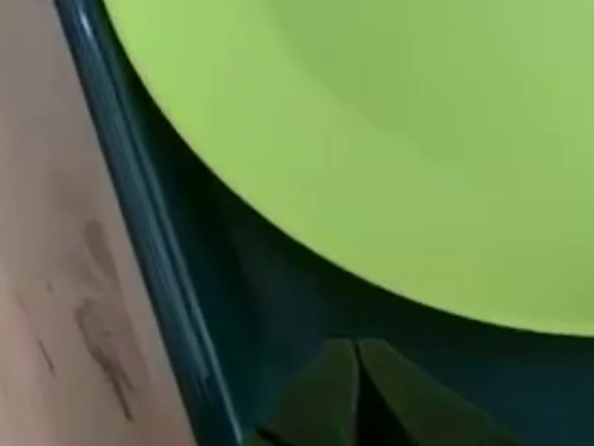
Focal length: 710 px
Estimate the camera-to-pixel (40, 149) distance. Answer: That's 7.0 inches.
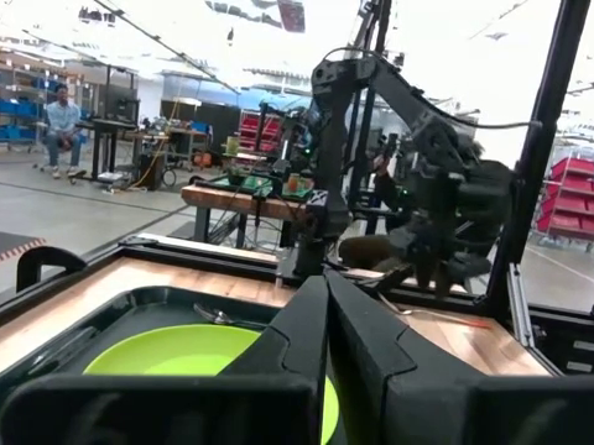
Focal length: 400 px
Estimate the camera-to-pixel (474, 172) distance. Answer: That's 22.0 inches.
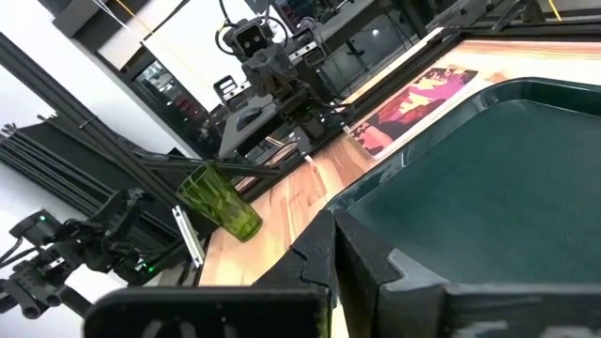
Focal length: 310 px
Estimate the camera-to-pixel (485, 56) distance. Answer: That's 21.0 inches.
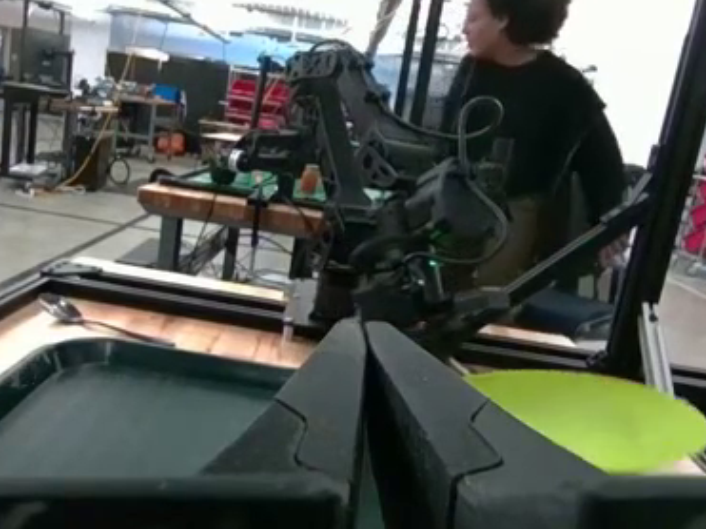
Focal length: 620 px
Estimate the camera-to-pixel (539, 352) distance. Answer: That's 32.5 inches.
